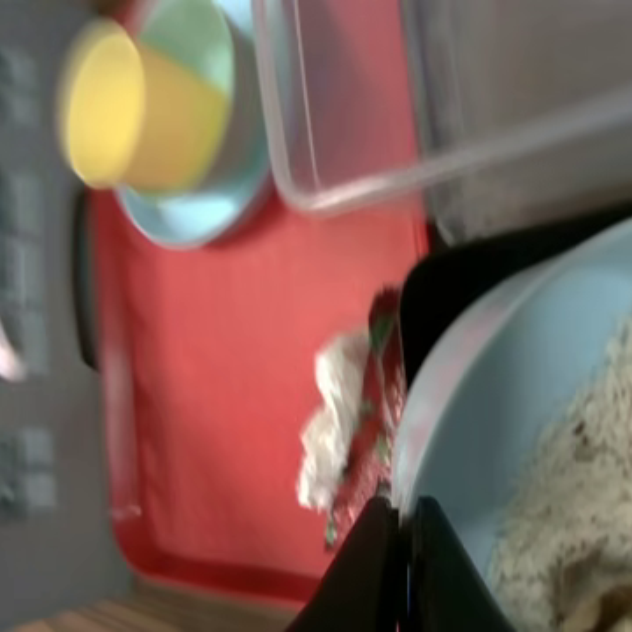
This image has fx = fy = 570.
(1) Edge to edge, how wide is the yellow cup at (144, 113)? In mm, please. Use a full sentence.
Solution: The breadth of the yellow cup at (144, 113) is about 94 millimeters.
